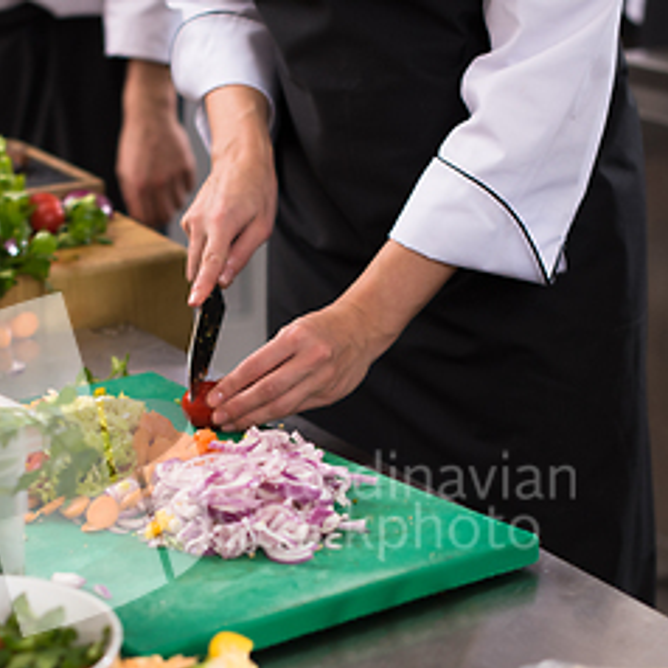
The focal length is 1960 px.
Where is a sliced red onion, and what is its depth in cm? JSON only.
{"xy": [254, 498], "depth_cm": 137.3}
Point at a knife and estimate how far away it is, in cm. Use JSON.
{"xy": [206, 338], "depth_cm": 162.4}
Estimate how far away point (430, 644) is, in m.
1.28
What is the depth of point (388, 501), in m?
1.45
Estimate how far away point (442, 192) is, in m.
1.59
